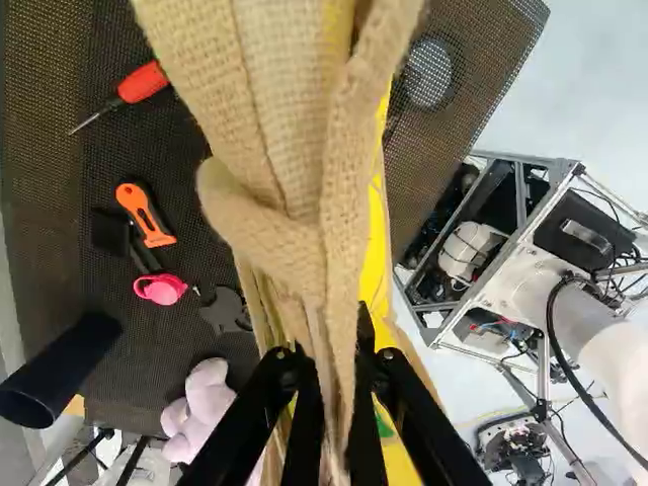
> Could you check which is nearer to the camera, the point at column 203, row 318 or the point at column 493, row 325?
the point at column 203, row 318
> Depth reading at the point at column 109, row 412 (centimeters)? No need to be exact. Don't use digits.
fifty-five centimetres
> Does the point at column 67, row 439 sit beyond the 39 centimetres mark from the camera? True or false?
true
